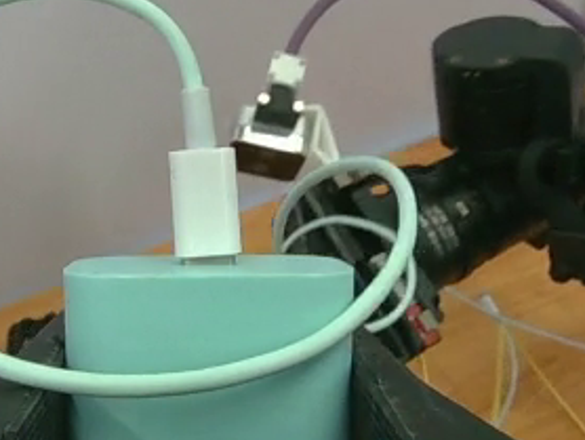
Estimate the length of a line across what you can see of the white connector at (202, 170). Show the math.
Physical size ~ 2.5 cm
Endpoints: (197, 87), (208, 255)
Apparent size = sqrt((208 - 197)**2 + (255 - 87)**2) = 168 px
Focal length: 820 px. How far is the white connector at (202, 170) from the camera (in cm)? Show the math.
Depth = focal length * physical size / apparent size = 820 * 2.5 / 168 = 12.2 cm
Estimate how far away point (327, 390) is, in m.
0.113
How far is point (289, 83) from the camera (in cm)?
42.2
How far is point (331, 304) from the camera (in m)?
0.110
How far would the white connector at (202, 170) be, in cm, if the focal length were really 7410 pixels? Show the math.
Depth = focal length * physical size / apparent size = 7410 * 2.5 / 168 = 110.3 cm
